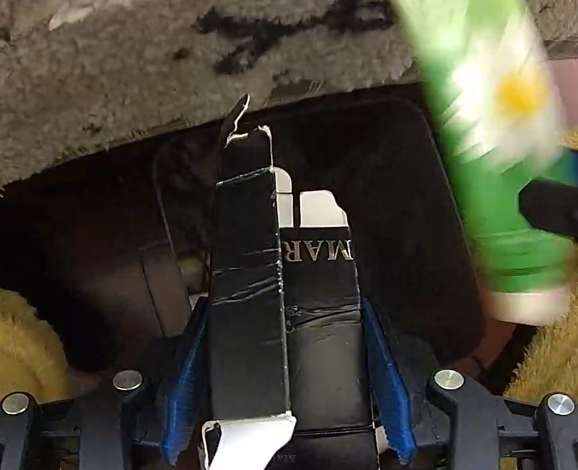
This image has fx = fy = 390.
### Tell me which of the spot at (x=112, y=7) and the dark bin at (x=423, y=181) sits nearer to the lens.
spot at (x=112, y=7)

### Tell me the distance from the viewpoint to the spot at (x=25, y=126). In millimetres, please.
121

### distance camera the spot at (x=315, y=337)
In millimetres, please.
102

### Range to the spot at (x=45, y=354), in millimetres?
240

### Tell which is farther away: the spot at (x=415, y=113) or the spot at (x=273, y=289).
spot at (x=415, y=113)

### How far off is the spot at (x=325, y=441) from whoever took this picture, in millimetres?
85

### Estimate the real-world distance between the spot at (x=415, y=113) and the dark bin at (x=423, y=181). In millimetres, please.
51

### The spot at (x=112, y=7) from the spot at (x=273, y=289), distance, in millimetres?
90

